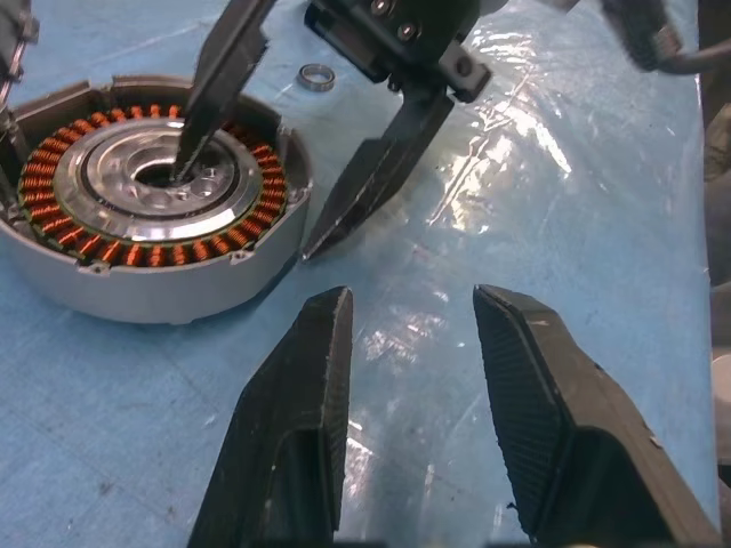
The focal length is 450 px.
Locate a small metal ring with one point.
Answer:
(316, 78)

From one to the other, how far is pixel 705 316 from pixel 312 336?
0.19 m

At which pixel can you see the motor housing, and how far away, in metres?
(160, 194), 0.131 metres

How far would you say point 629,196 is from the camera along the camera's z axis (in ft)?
0.78

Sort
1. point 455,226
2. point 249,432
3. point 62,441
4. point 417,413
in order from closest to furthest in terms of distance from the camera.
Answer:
point 249,432 → point 62,441 → point 417,413 → point 455,226

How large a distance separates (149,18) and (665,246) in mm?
294

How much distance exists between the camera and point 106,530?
0.10m

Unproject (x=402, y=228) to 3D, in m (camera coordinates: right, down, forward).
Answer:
(0.015, -0.019, 0.186)

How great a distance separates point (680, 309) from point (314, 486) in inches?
7.46

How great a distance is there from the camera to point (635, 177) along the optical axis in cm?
25.1

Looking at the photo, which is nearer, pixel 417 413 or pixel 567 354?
pixel 567 354

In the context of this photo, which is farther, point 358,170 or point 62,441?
point 358,170

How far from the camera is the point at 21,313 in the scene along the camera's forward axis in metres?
0.13

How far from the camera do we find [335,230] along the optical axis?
0.490 ft

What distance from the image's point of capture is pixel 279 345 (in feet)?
0.28

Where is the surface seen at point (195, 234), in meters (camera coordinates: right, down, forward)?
(-0.048, -0.011, 0.126)

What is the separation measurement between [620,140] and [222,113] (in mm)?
247

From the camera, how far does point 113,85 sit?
0.488ft

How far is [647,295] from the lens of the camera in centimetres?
19.2
